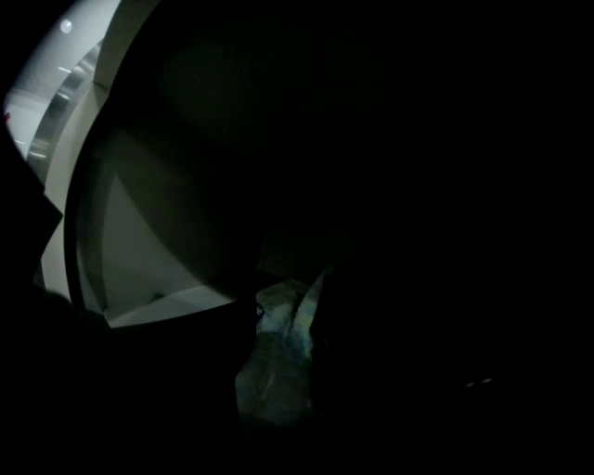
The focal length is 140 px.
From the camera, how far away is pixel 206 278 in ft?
0.714

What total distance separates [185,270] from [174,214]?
8.5cm

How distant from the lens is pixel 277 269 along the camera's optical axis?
36.2 centimetres

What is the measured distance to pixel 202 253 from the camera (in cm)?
19.9

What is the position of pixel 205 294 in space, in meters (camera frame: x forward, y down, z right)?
(0.195, 0.096, -0.144)

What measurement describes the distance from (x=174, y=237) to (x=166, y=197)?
5.3 cm

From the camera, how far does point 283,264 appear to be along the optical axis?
358 mm

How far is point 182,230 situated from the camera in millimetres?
157

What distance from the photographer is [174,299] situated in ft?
0.496

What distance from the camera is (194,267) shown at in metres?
0.188

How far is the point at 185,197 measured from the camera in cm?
14.9

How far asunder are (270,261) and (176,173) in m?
0.289

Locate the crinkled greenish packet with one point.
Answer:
(274, 371)

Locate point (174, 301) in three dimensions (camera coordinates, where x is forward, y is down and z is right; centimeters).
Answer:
(14.6, 9.1, -16.4)
